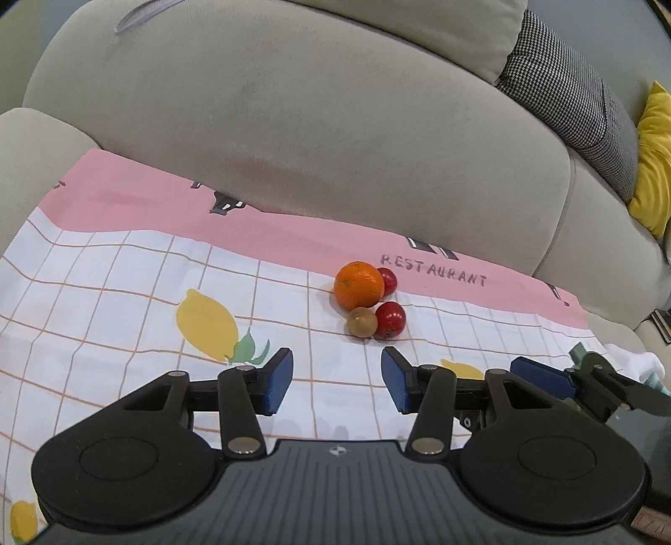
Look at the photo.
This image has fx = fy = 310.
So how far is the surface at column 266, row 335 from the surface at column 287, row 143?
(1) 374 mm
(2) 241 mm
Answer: 2
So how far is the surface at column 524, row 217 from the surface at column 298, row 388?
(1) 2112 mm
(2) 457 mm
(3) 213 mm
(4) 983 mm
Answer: 2
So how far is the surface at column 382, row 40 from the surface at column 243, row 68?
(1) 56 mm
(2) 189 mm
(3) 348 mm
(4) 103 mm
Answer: 2
